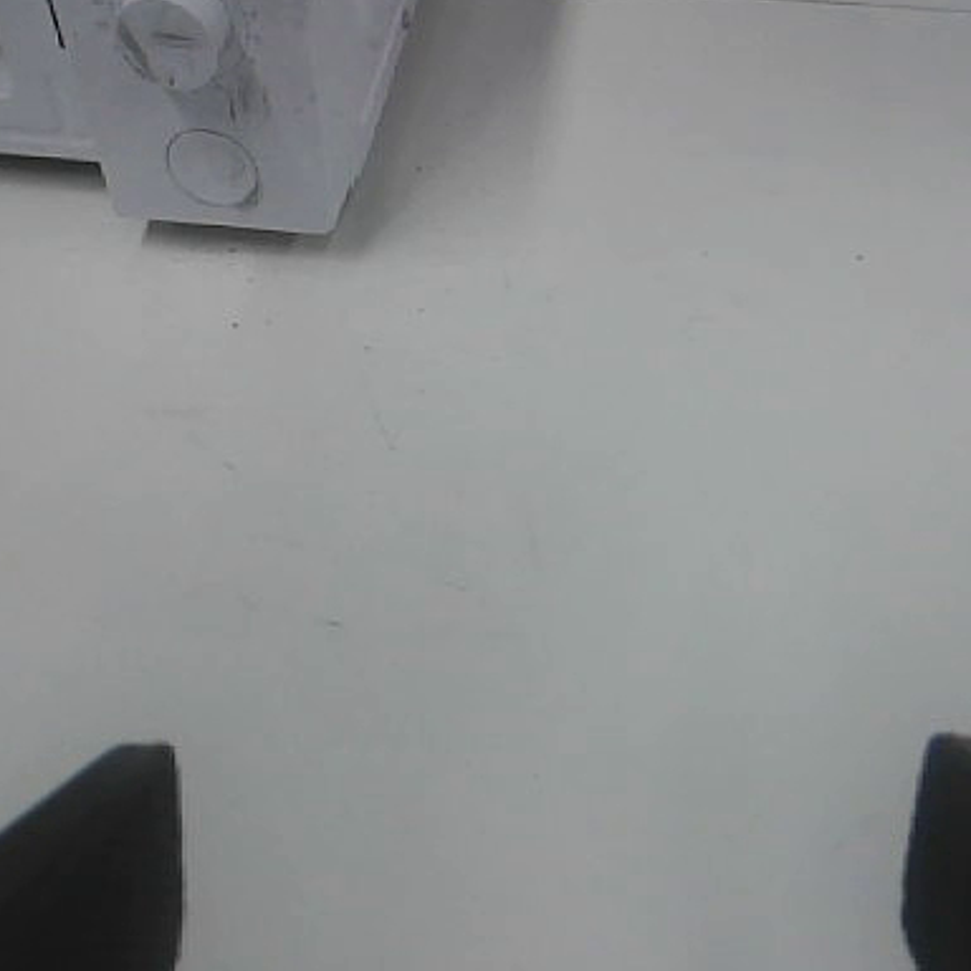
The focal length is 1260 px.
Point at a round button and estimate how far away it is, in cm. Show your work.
Pixel: (211, 170)
Endpoints: (168, 168), (256, 168)
Span in pixels = 256 - 168 = 88 px
Real span: about 3.6 cm
Distance from the camera = focal length * real span / span in pixels = 1260 * 3.6 / 88 = 51.5 cm
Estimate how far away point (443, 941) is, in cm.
35.5
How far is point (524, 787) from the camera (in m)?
0.39
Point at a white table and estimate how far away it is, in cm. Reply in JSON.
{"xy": [699, 451], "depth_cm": 47.6}
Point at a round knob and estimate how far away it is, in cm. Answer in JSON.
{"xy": [173, 29], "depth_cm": 43.8}
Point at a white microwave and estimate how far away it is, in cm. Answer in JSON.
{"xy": [307, 97], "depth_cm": 47.3}
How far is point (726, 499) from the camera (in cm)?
46.2
